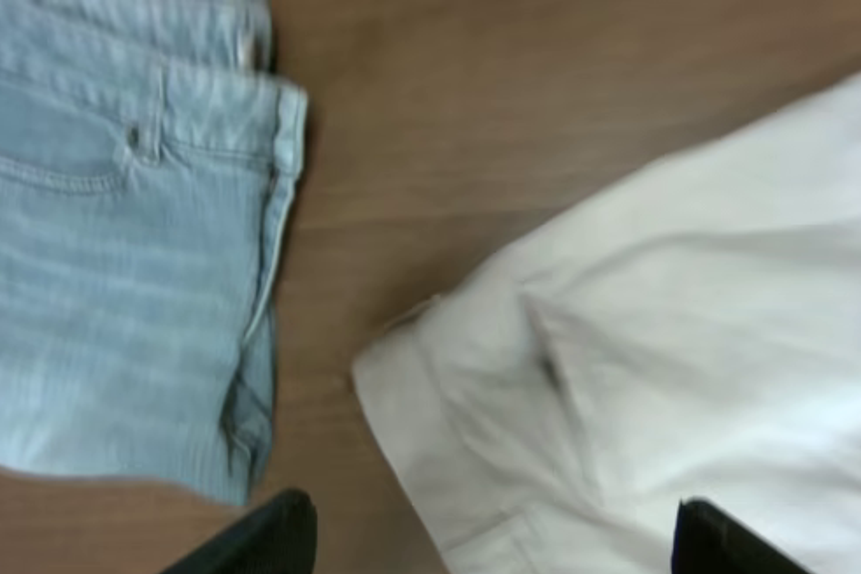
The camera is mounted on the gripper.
If this image were split down the middle into two tiles, which tile would lack the welt pocket, right or left?
=> Right.
If the photo were rotated 360 degrees, which side would the welt pocket end up on, left or right?
=> Left.
Is the denim garment seen at <120, 132> less or more of a hazard to an arm working on the left side of the view than to one on the right?
=> More.
